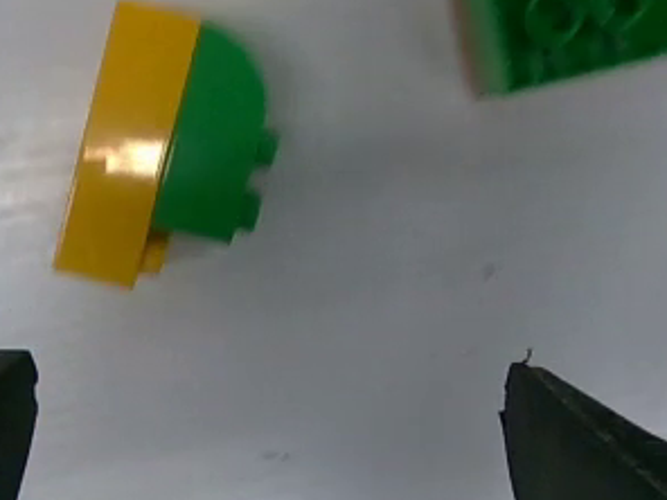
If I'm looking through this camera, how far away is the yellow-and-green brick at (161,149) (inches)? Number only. 7.9
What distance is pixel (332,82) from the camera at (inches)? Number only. 9.2
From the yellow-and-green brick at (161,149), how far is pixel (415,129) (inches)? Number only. 2.8
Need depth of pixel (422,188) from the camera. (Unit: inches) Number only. 9.4
